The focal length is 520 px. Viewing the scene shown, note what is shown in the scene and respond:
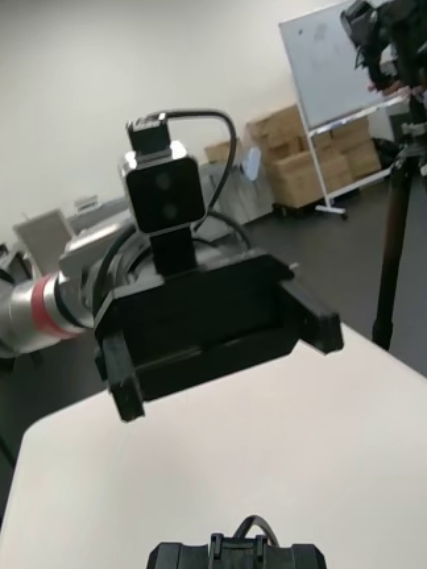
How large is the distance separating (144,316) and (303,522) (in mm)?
459

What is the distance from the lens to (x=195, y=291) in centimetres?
29.1

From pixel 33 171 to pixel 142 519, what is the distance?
14.099 ft

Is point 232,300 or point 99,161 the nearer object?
point 232,300

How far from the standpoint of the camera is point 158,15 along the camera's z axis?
4.578m

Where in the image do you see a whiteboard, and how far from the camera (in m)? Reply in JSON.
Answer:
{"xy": [327, 58], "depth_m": 4.372}

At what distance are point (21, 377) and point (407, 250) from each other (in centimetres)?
274.7

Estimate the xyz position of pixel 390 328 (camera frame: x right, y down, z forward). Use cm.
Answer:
(45.7, 11.4, 130.8)

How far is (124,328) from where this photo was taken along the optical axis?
286 millimetres

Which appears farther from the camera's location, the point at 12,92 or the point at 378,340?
the point at 12,92

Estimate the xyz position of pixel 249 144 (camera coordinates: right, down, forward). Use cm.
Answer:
(34.0, -129.5, 484.9)

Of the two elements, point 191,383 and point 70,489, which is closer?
point 191,383

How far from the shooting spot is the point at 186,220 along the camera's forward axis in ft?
1.004

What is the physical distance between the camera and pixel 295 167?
4.718 meters

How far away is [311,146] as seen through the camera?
4.647 m

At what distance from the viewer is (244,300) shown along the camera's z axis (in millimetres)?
300

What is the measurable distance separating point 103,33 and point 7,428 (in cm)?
335.0

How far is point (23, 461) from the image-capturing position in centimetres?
104.0
